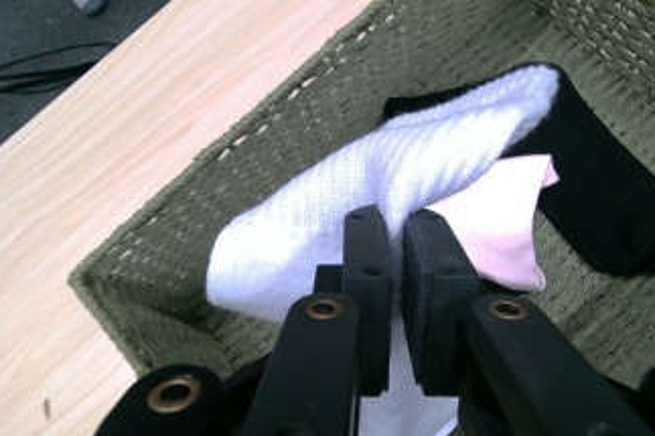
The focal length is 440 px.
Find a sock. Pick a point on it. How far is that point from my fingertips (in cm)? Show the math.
Where the fingertips would meet: pixel (400, 268), depth ≈ 11.2 cm
Sock: pixel (615, 213), depth ≈ 31.5 cm
Ahead = object depth - fingertip depth = 31.5 - 11.2 = 20.3 cm
Right of the fingertips ≈ 17.5 cm
Down from the fingertips ≈ -2.7 cm
Distance = √(ahead² + right² + down²) = √(20.3² + 17.5² + (-2.7)²) = 26.9 cm
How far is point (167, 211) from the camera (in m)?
0.249
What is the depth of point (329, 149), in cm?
33.0
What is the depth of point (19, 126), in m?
1.162
